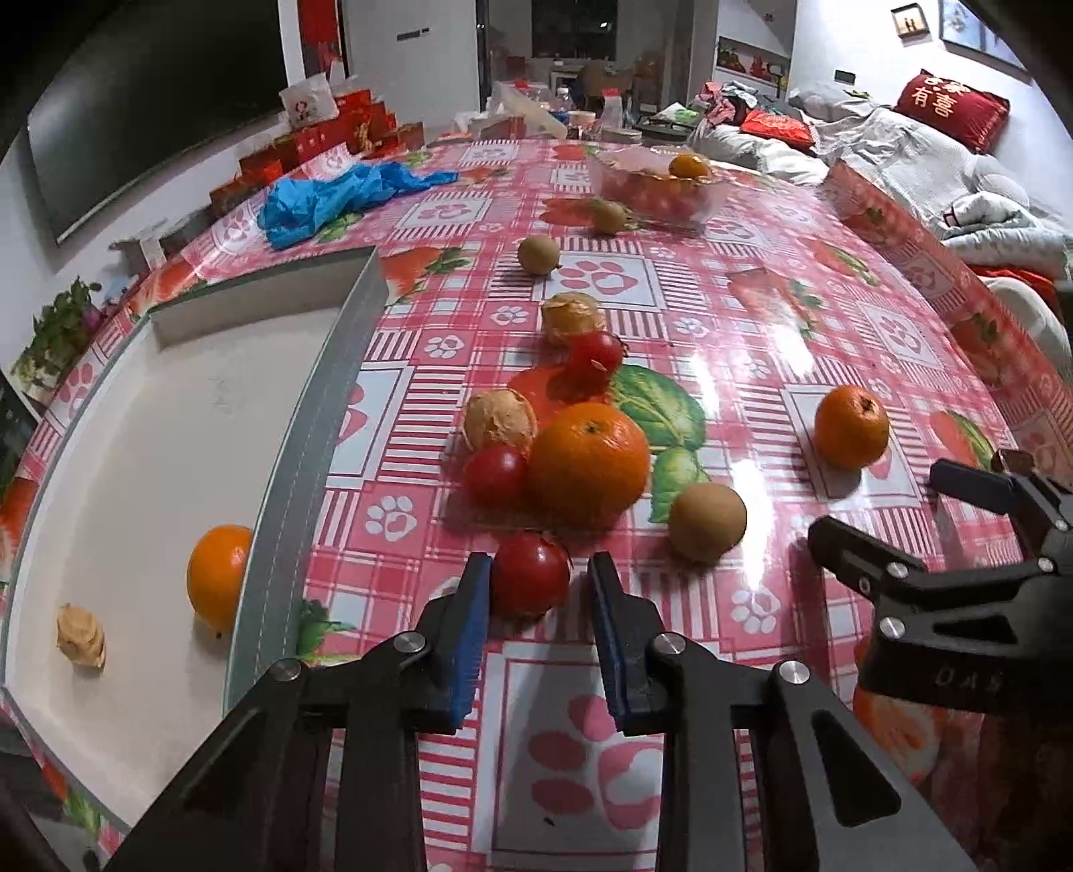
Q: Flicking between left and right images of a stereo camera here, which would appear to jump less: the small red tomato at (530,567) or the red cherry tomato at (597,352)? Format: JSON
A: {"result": "the red cherry tomato"}
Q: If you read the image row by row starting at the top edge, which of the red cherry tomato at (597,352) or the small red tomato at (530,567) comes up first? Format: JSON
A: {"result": "the red cherry tomato"}
